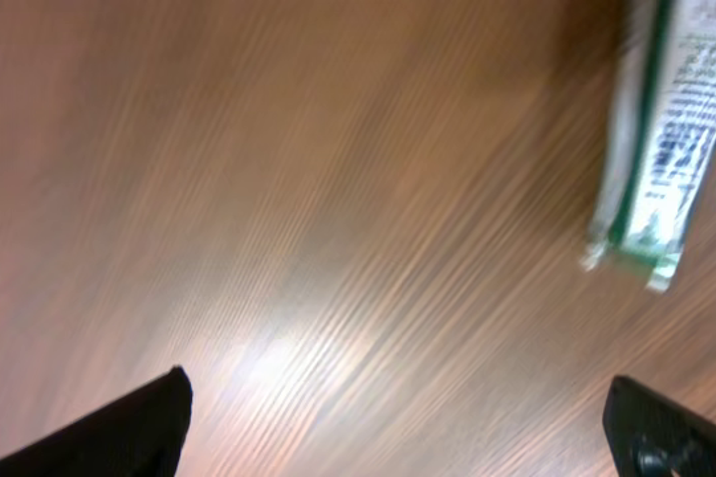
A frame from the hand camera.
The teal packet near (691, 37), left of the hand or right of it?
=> Right.
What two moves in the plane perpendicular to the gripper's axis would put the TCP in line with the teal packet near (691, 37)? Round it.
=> 7 cm right / 7 cm up.
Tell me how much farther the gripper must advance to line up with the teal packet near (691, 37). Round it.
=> 5 cm.
